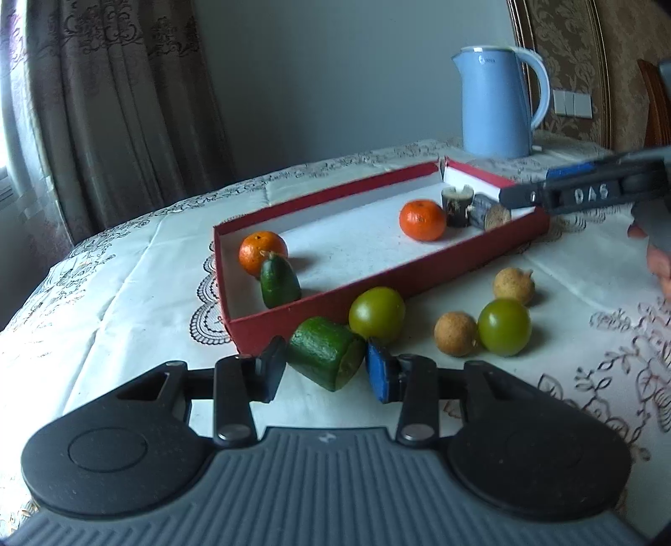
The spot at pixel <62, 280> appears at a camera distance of 39.0 cm.
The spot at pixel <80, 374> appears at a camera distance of 19.5 cm.
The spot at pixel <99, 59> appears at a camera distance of 55.8 cm.
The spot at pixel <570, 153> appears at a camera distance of 50.9 cm.
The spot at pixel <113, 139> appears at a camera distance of 66.7 cm.
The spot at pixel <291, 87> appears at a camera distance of 108.1 cm.
